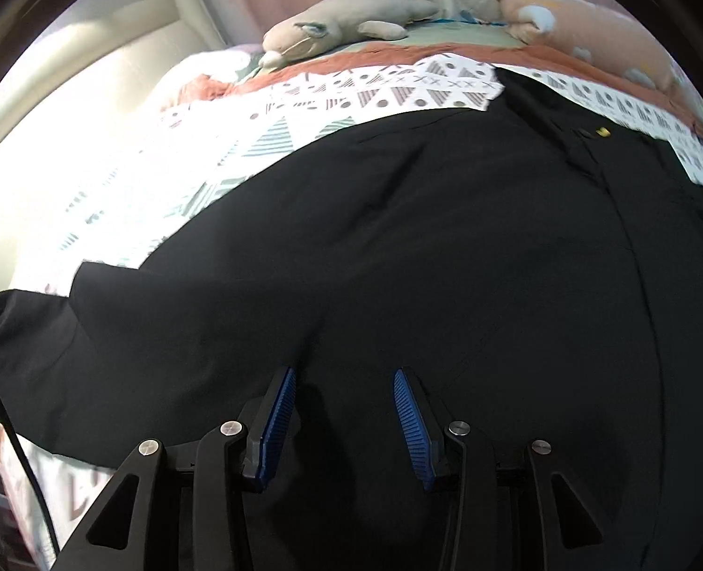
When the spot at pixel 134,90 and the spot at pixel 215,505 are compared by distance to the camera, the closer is the spot at pixel 215,505.
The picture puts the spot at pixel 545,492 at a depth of 1.9 inches.
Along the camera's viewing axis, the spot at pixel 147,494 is 1.7 inches out.
